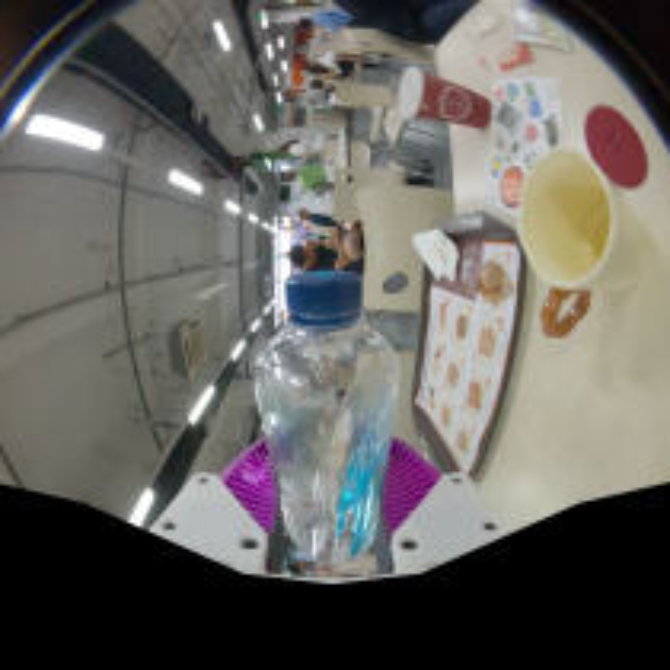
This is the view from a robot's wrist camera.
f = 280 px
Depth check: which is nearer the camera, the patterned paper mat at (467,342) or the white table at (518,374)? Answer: The white table is nearer the lens.
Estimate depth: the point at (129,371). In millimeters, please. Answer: Somewhere near 3281 mm.
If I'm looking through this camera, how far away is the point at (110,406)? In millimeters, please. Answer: It's about 2740 mm away.
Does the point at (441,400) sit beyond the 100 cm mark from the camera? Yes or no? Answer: no
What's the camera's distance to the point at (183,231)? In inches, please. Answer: 174.9 in.
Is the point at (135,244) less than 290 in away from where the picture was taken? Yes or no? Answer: yes
